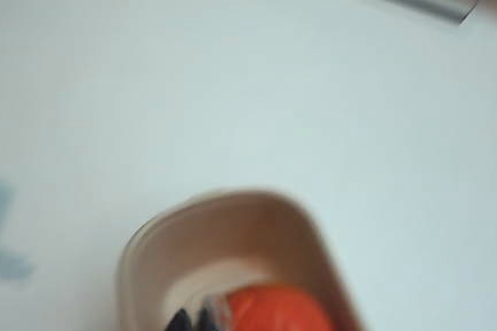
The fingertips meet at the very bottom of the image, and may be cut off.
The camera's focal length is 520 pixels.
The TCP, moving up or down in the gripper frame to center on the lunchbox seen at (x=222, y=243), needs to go 0.157 metres down.
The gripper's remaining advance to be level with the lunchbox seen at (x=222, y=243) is 0.174 metres.
